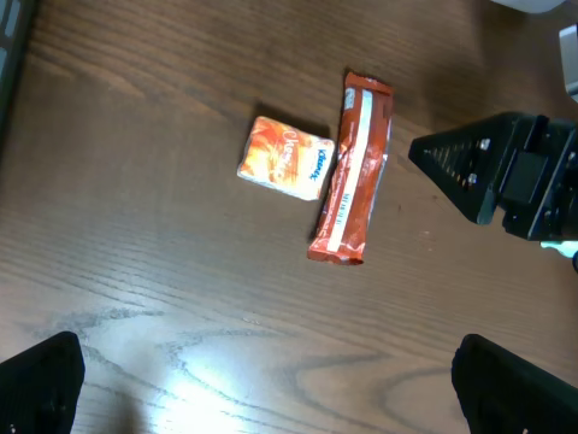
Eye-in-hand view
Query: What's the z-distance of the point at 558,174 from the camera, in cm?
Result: 21.5 centimeters
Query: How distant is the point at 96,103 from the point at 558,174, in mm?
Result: 339 millimeters
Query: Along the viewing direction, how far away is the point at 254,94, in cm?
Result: 35.6 centimeters
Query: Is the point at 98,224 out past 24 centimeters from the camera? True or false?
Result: true
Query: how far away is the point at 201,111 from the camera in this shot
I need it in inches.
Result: 13.7 inches
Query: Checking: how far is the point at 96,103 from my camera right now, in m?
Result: 0.329 meters
